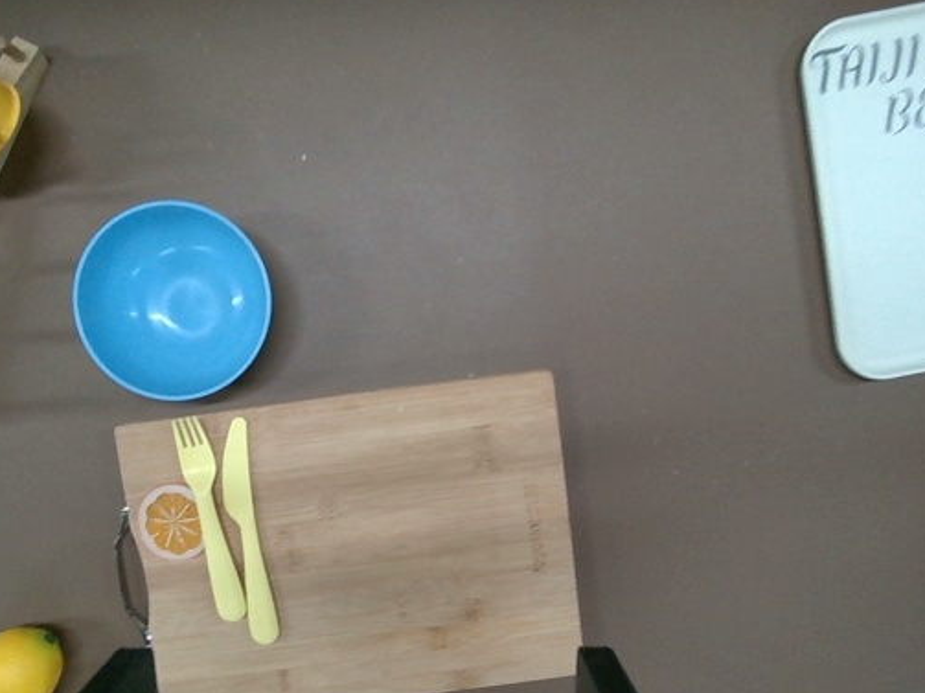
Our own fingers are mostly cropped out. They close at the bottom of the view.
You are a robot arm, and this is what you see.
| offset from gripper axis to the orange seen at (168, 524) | Left: 17.3 cm and down: 6.8 cm |
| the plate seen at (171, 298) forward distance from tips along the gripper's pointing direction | 36.7 cm |
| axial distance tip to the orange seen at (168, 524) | 36.3 cm |
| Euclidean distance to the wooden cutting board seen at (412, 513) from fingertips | 37.3 cm |
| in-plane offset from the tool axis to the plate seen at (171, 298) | Left: 16.7 cm and up: 10.0 cm |
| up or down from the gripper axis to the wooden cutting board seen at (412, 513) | Down |
